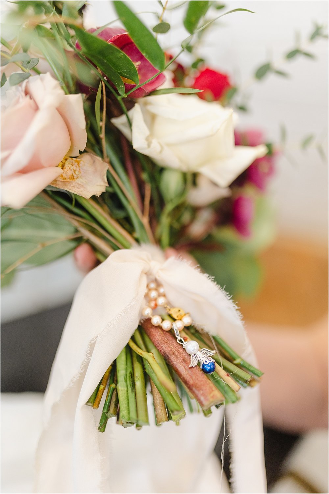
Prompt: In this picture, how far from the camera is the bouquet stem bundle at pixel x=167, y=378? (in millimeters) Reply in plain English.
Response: The bouquet stem bundle at pixel x=167, y=378 appears at a camera distance of 196 mm.

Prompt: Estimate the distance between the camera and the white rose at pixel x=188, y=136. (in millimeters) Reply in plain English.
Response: The photo places the white rose at pixel x=188, y=136 at a depth of 220 mm.

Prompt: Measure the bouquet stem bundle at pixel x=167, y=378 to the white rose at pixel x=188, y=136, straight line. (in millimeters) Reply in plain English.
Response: The estimated distance from the white rose at pixel x=188, y=136 to the bouquet stem bundle at pixel x=167, y=378 is 126 mm.

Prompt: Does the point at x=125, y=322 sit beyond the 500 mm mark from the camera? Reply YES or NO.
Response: NO

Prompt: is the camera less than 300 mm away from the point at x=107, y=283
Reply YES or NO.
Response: YES

